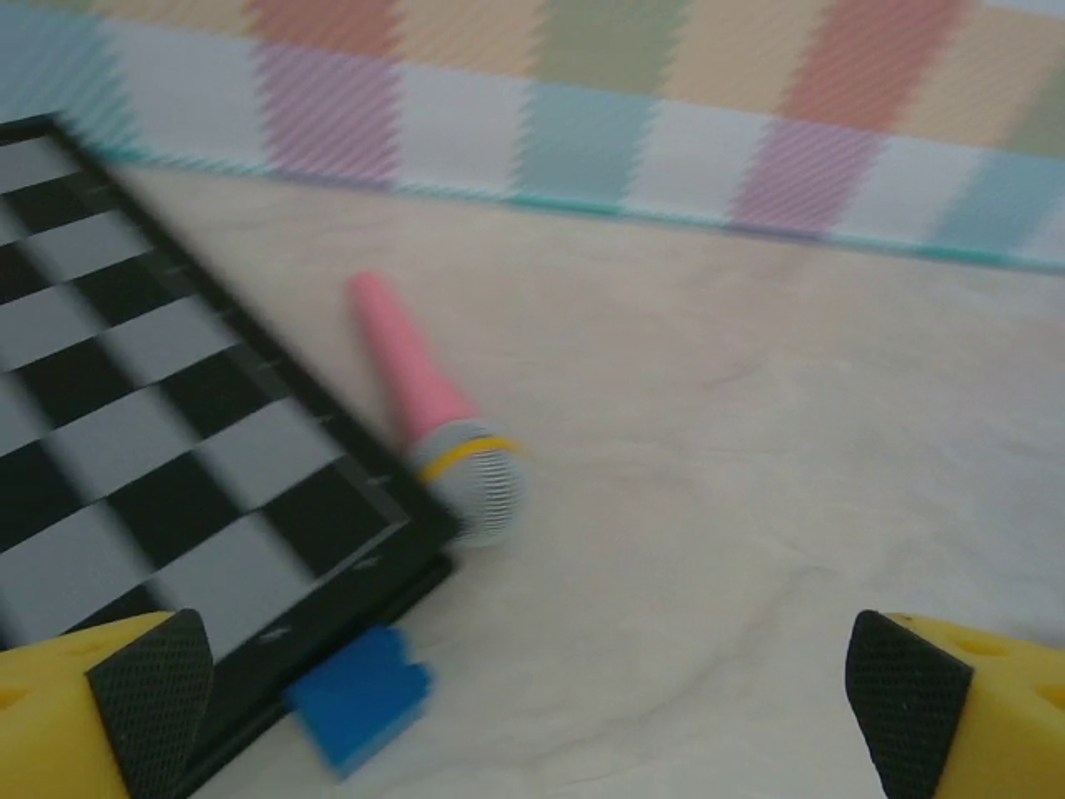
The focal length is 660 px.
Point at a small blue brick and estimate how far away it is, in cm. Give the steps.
Pixel: (356, 699)
Opposite edges: (332, 656), (393, 738)
Apparent size = sqrt((393 - 332)^2 + (738 - 656)^2) = 102 px
Real size: about 3.5 cm
Depth = focal length * real size / apparent size = 660 * 3.5 / 102 = 22.6 cm
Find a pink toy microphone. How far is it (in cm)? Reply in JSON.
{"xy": [456, 450], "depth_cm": 27.4}
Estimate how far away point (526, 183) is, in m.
0.485
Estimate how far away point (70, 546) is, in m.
0.230
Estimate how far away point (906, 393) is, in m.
0.415
